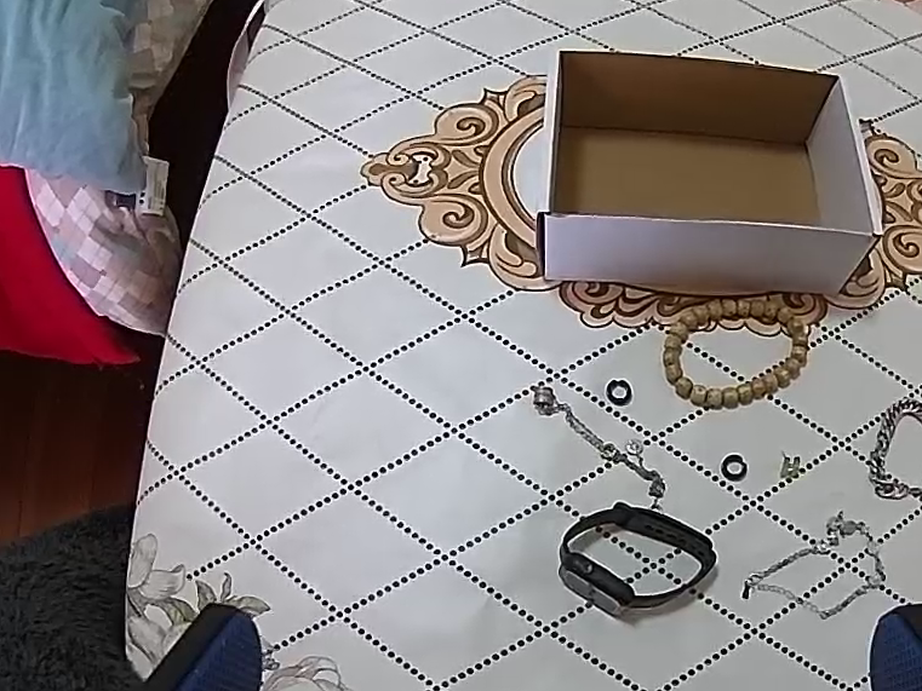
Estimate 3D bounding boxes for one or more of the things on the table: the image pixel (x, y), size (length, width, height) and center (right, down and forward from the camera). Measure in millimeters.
1. black fitness tracker: [582, 575], [71, 54, 30], [84, 105, 343] mm
2. white cardboard box: [693, 174], [185, 140, 69], [139, -103, 407] mm

